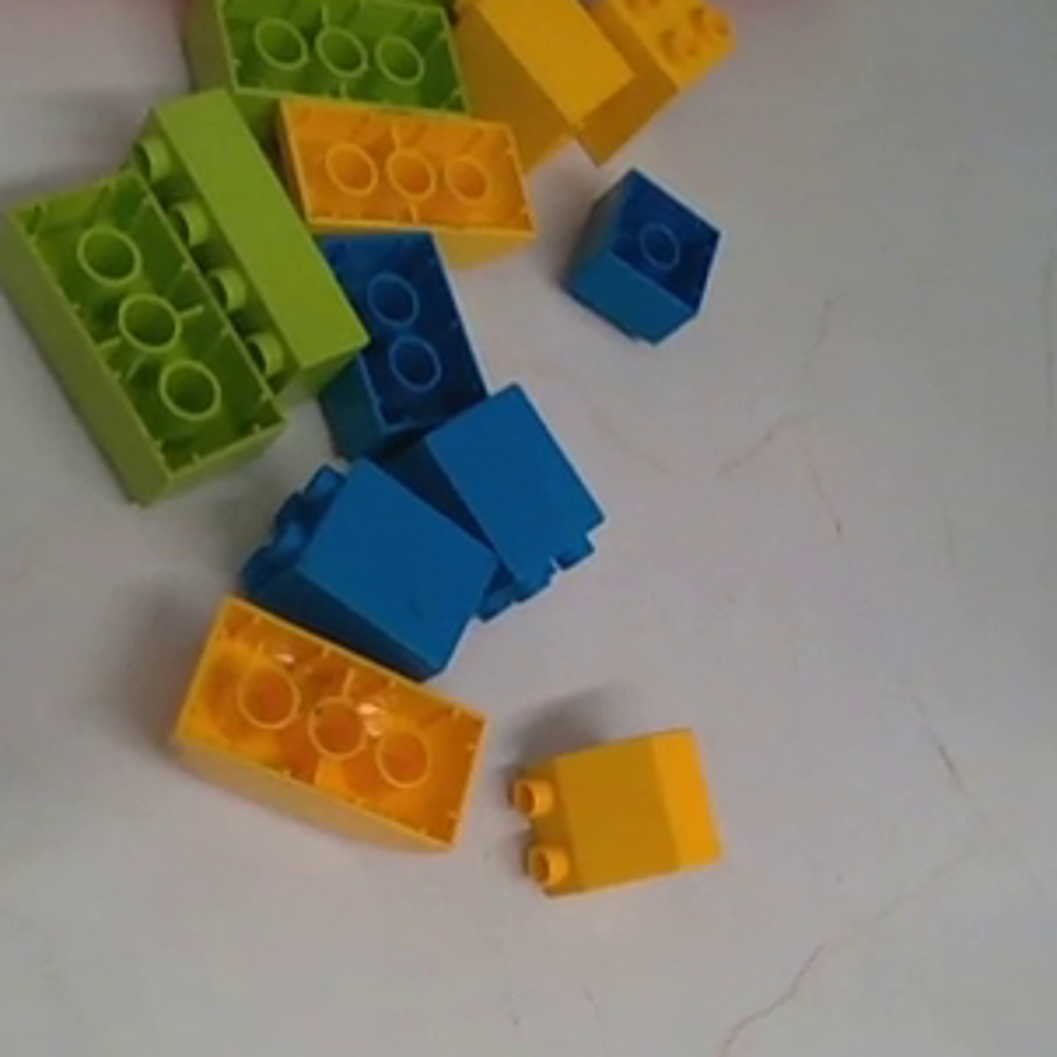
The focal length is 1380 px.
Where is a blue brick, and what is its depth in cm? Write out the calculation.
Position in the image: (362, 565)
Edge pixels: (281, 510), (464, 632)
Apparent size = sqrt((464 - 281)^2 + (632 - 510)^2) = 220 px
Physical size: about 4.7 cm
Distance from the camera = focal length * physical size / apparent size = 1380 * 4.7 / 220 = 29.5 cm
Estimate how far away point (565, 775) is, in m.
0.315
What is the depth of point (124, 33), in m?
0.322
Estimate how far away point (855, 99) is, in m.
0.460
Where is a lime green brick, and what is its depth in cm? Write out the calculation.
Position in the image: (145, 351)
Edge pixels: (56, 377), (210, 287)
Apparent size = sqrt((210 - 56)^2 + (377 - 287)^2) = 178 px
Physical size: about 3.7 cm
Distance from the camera = focal length * physical size / apparent size = 1380 * 3.7 / 178 = 28.7 cm
